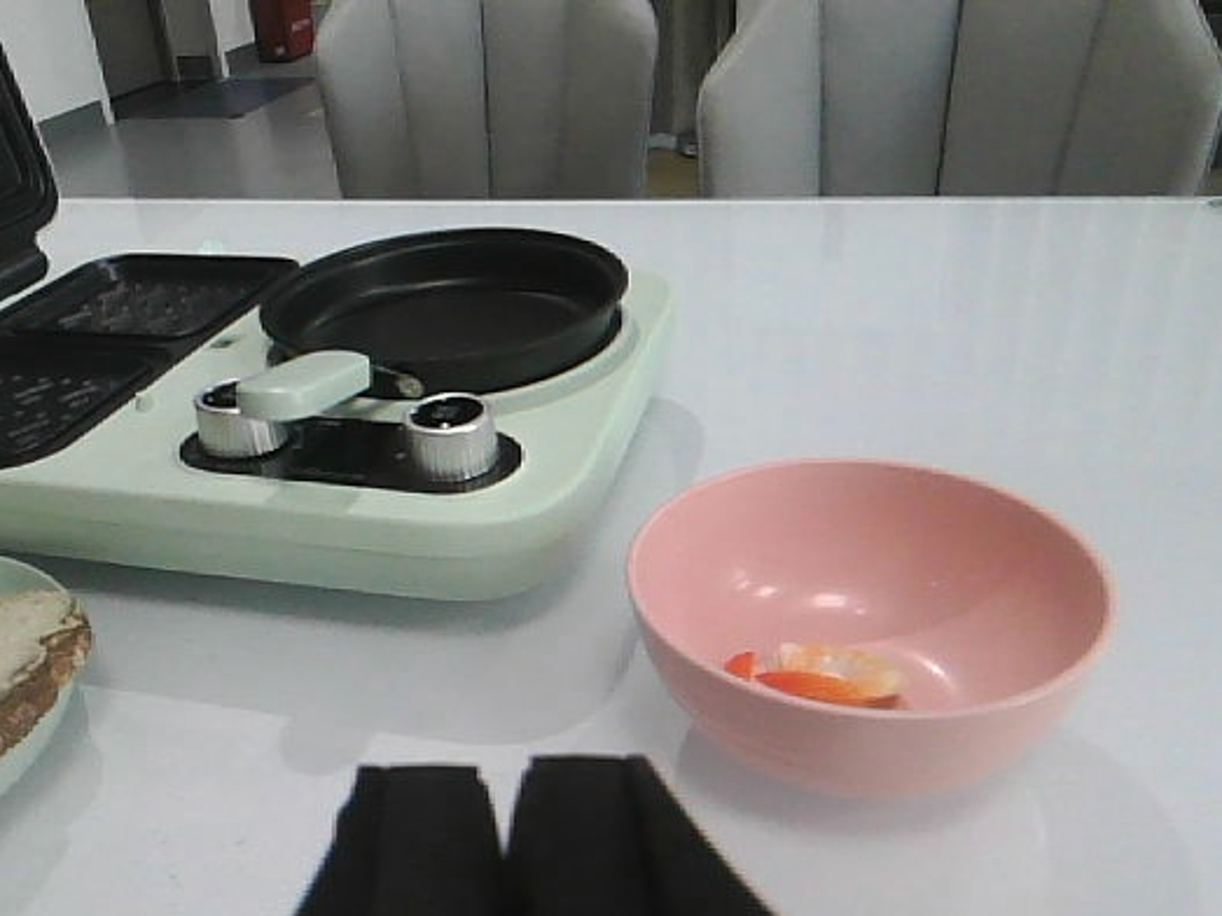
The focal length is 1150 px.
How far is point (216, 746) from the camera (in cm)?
38.3
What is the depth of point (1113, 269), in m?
0.674
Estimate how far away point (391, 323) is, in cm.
54.5
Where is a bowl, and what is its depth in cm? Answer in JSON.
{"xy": [917, 566], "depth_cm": 38.0}
